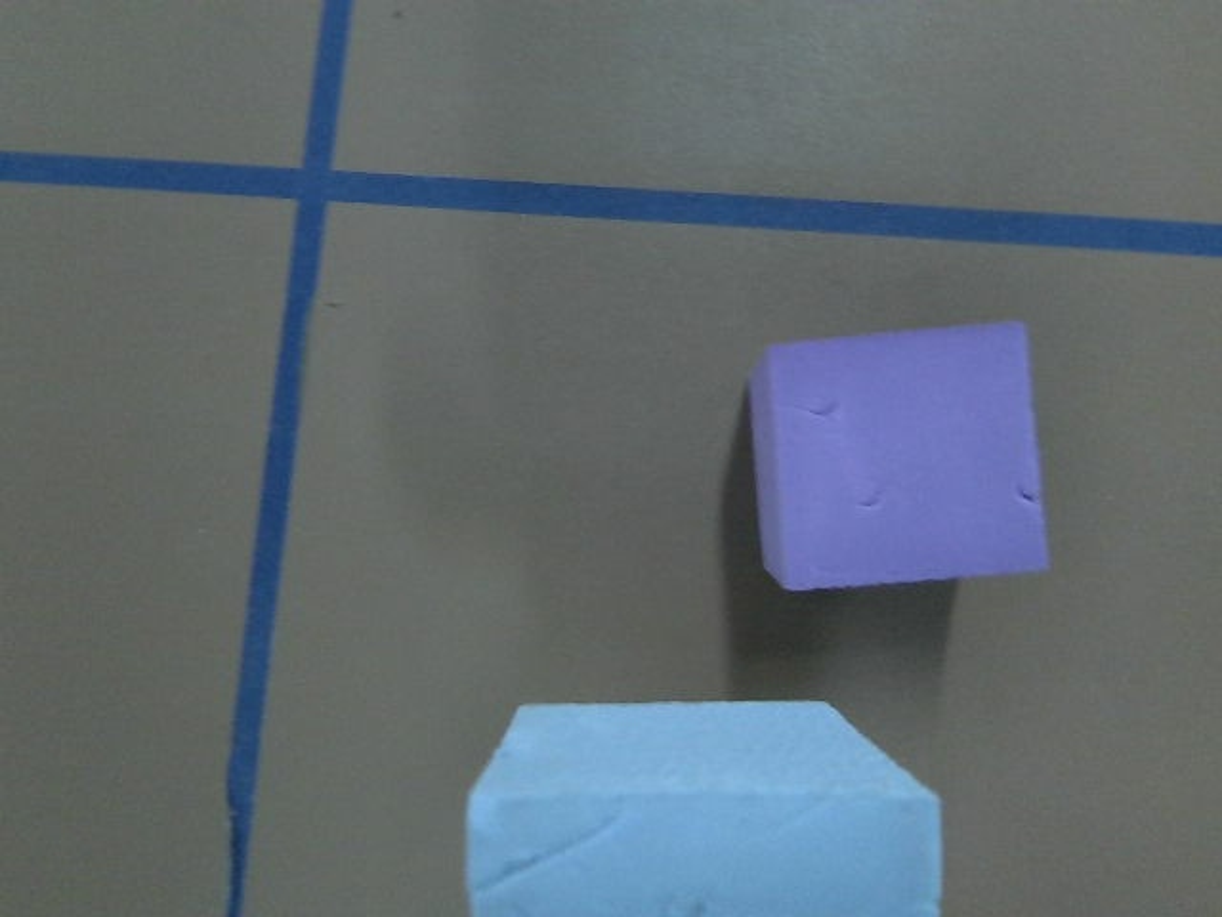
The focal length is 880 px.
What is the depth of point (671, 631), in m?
0.27
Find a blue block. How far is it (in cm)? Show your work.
Position in the image: (705, 812)
Endpoints: (468, 809), (940, 809)
Apparent size = 940 − 468 = 472 px
Actual size ≈ 6.0 cm
Depth = focal length × actual size / apparent size = 880 × 6.0 / 472 = 11.2 cm
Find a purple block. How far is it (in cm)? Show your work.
Position in the image: (898, 457)
Endpoints: (755, 470), (1036, 446)
Apparent size = √((1036 − 755)² + (470 − 446)²) = 282 px
Actual size ≈ 6.6 cm
Depth = focal length × actual size / apparent size = 880 × 6.6 / 282 = 20.6 cm
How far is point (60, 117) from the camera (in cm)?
29.4
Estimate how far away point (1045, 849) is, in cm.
26.2
